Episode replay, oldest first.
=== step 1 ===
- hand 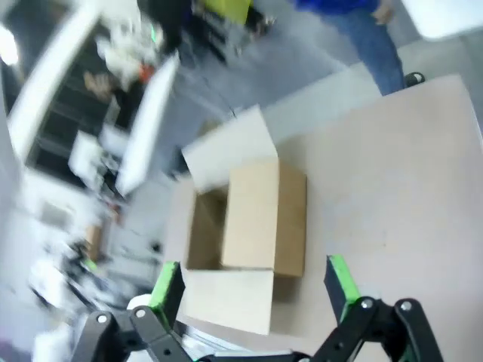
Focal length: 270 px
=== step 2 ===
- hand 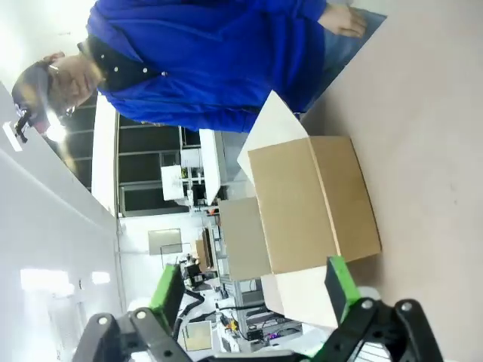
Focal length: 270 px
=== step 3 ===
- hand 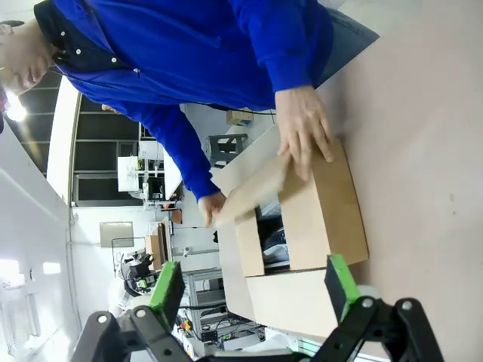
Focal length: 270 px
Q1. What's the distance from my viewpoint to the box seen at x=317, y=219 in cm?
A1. 45

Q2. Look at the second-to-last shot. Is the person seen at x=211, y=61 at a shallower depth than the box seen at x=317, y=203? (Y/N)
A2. N

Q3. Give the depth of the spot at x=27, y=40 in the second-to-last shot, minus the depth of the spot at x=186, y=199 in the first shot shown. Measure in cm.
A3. 143

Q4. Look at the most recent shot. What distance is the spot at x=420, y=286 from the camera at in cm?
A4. 36

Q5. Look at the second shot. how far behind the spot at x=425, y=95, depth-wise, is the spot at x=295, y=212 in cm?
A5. 17

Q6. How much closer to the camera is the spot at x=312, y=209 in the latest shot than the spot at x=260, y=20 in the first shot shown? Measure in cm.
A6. 217

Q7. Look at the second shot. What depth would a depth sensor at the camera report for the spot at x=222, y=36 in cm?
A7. 56

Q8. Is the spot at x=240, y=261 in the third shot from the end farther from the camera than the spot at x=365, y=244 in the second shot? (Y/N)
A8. Y

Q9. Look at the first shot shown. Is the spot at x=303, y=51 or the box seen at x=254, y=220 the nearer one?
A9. box seen at x=254, y=220

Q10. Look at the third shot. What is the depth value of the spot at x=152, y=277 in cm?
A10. 86

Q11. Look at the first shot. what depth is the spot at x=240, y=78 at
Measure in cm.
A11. 292

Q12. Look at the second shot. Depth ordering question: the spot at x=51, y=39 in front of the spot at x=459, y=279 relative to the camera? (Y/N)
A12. N

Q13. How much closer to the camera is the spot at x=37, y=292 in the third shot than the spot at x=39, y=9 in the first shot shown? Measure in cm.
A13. 68

